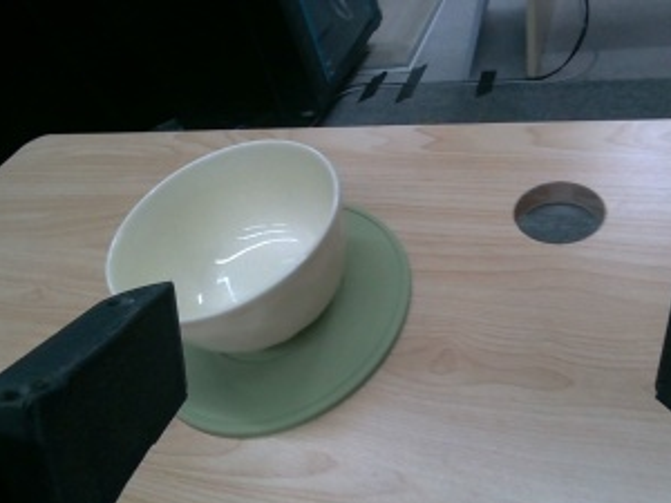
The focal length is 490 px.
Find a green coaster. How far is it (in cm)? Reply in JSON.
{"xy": [262, 392], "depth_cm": 24.5}
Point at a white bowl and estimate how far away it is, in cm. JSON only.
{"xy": [233, 233], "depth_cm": 30.5}
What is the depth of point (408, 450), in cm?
21.3
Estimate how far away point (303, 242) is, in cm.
30.7
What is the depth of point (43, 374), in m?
0.06
